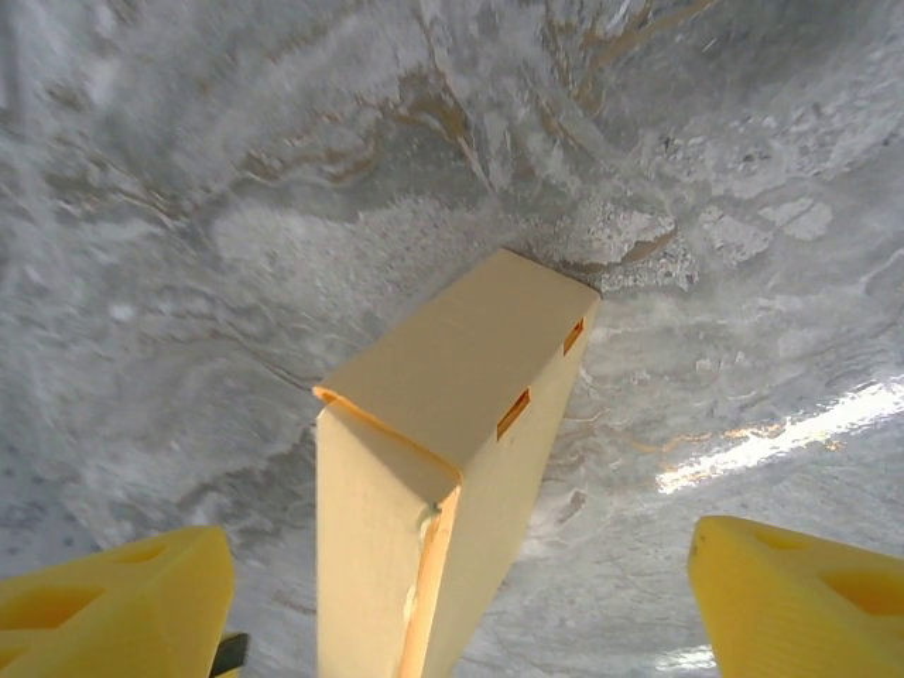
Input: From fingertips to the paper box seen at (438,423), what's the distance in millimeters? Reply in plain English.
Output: Distance from the claw tips to the paper box seen at (438,423) is estimated at 38 mm.
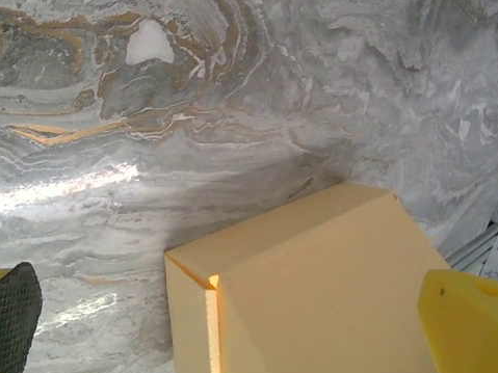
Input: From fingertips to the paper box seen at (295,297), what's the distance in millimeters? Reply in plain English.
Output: Distance from the claw tips to the paper box seen at (295,297) is estimated at 110 mm.
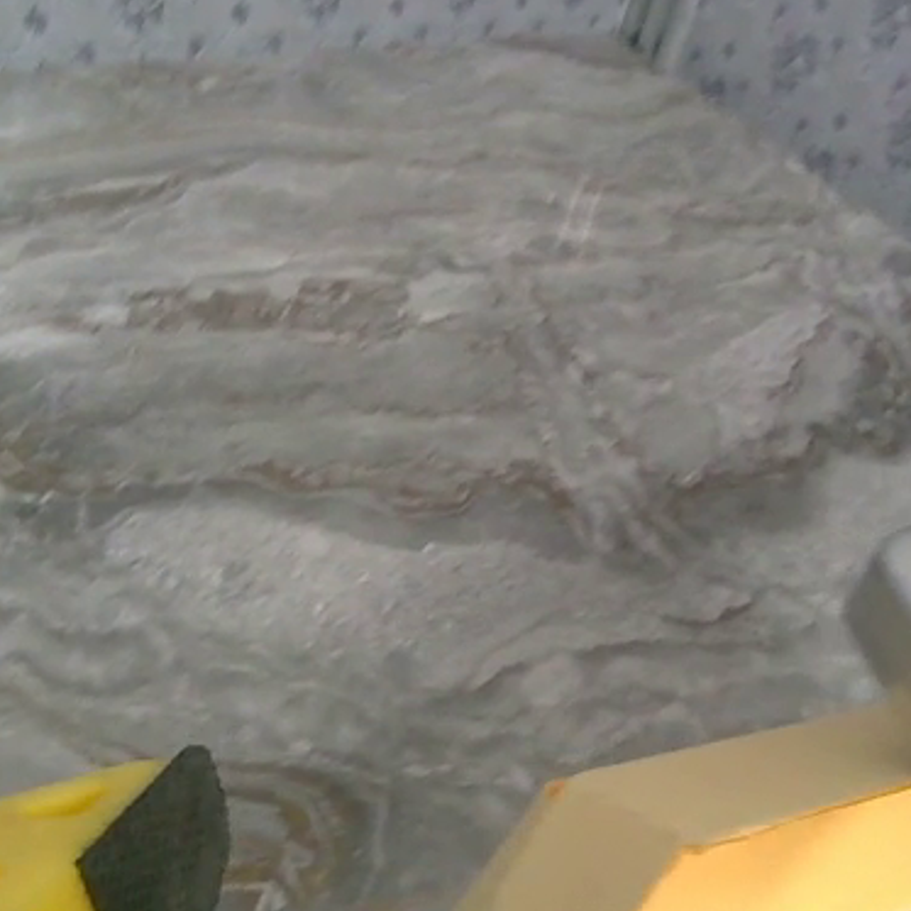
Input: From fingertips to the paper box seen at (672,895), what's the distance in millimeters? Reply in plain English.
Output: Distance from the claw tips to the paper box seen at (672,895) is estimated at 73 mm.
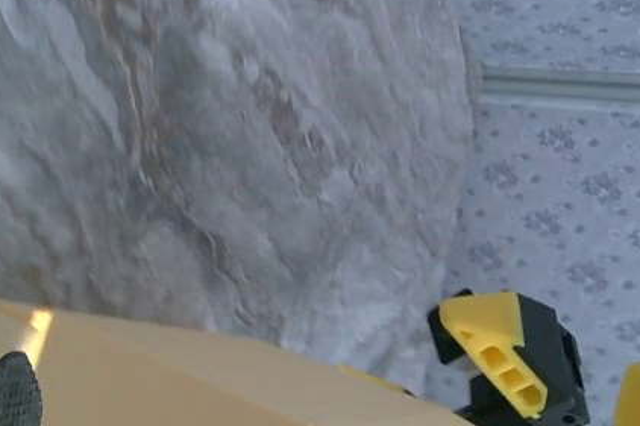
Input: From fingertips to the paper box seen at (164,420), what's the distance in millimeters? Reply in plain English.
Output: Distance from the claw tips to the paper box seen at (164,420) is estimated at 80 mm.
